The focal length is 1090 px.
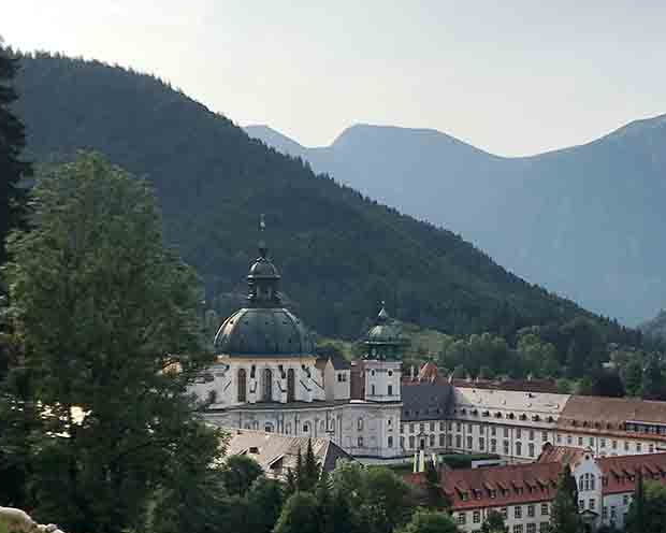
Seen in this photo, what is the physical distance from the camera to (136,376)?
2555 cm

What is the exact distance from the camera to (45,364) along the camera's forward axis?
82.8 ft

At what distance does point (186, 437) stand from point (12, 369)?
472cm

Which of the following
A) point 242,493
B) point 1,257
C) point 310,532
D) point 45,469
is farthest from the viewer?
point 242,493

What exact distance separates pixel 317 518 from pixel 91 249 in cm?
4021

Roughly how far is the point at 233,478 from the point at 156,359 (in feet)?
170

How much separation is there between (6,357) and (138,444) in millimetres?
5903

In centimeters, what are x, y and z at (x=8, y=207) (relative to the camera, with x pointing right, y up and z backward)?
(-966, 169, -3276)

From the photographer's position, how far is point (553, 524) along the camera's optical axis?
64.0m

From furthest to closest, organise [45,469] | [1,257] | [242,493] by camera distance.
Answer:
[242,493]
[1,257]
[45,469]

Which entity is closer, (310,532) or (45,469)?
(45,469)

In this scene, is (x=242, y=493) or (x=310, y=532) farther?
(x=242, y=493)

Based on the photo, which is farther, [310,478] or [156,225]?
[310,478]

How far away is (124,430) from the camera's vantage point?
25.7m

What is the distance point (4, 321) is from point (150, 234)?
5.94 metres

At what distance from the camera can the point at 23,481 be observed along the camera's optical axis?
28.6m

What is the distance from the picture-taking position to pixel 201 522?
61.4 metres

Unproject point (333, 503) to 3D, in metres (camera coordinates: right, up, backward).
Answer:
(0.02, -14.01, -63.14)

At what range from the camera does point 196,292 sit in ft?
88.1

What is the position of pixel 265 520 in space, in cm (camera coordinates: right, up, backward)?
(-434, -1635, -6865)

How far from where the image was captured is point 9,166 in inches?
1303

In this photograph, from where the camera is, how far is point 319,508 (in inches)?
2480

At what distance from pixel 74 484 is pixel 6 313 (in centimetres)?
433
